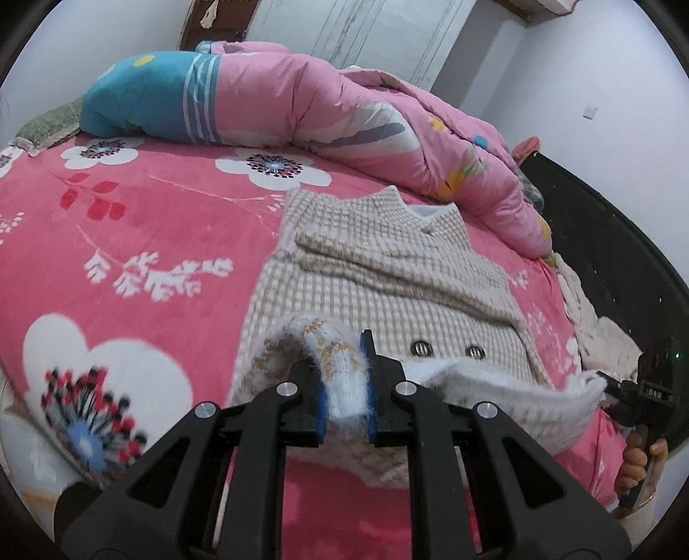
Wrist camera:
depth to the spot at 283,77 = 45.0 cm
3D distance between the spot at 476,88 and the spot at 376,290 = 289.1 cm
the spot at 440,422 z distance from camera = 5.9 cm
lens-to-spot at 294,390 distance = 7.4 cm
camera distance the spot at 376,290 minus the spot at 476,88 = -168.1 cm
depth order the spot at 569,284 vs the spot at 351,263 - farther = the spot at 569,284
